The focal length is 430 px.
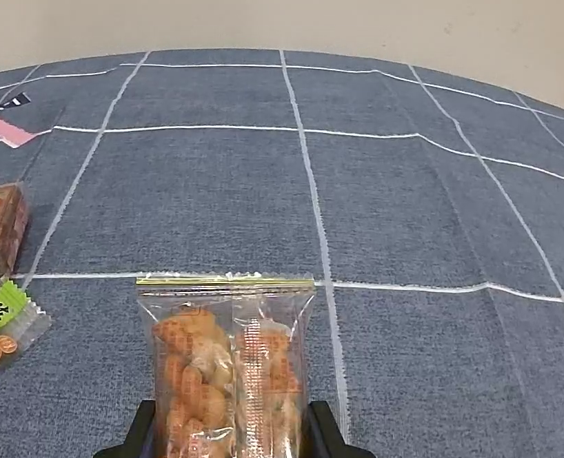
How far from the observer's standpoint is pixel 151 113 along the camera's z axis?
269 mm

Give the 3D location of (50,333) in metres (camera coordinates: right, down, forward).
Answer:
(-0.085, 0.036, 0.135)

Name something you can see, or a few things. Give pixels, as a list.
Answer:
- clear bag (229, 432)

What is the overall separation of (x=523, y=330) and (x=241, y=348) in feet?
0.406

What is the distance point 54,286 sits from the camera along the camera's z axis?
0.501 feet

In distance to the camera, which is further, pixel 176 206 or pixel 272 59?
pixel 272 59

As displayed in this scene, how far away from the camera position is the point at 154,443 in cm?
9.1

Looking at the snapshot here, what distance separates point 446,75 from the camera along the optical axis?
0.395 metres

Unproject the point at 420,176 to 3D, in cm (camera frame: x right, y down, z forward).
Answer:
(7.9, -3.2, 23.5)

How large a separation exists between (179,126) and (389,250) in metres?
0.150

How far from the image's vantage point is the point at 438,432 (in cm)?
12.0

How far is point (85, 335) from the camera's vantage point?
0.448 feet

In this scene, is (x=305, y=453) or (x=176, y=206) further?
(x=176, y=206)

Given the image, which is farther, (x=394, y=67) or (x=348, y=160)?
(x=394, y=67)

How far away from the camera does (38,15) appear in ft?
1.118

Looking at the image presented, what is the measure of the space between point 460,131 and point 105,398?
28.8 cm

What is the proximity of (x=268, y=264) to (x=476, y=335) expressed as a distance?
0.089 m

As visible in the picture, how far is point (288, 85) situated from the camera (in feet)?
1.047
